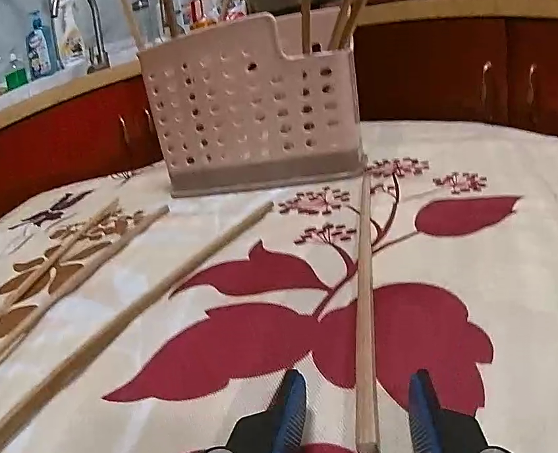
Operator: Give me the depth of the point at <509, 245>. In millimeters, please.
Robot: ~193 mm
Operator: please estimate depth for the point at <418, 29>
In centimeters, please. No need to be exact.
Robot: ~66 cm
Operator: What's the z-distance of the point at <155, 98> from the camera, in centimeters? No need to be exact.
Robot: ~34 cm
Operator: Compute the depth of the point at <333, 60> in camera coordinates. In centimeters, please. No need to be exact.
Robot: ~29 cm
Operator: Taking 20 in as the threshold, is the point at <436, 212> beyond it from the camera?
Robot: No
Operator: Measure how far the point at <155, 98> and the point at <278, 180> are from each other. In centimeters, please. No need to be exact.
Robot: ~14 cm
